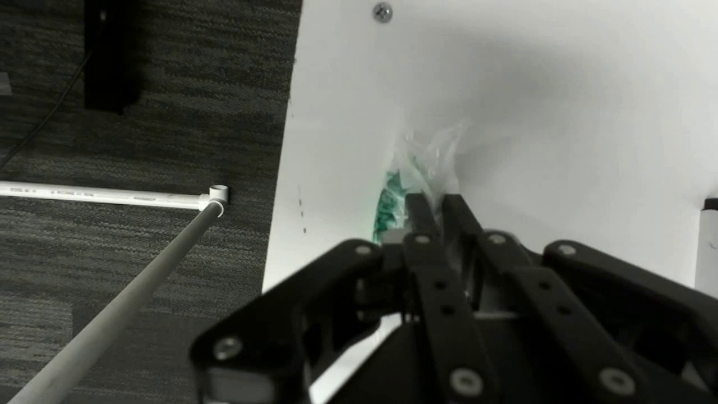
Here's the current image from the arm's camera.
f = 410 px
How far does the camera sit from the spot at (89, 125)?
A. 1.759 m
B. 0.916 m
B
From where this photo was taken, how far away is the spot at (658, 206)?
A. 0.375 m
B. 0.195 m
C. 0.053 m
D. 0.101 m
B
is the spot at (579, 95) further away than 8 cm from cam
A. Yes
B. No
A
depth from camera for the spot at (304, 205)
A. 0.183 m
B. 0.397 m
A
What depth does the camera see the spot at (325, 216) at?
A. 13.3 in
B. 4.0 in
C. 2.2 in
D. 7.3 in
D
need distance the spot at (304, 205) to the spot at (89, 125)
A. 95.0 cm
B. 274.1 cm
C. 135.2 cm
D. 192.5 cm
A
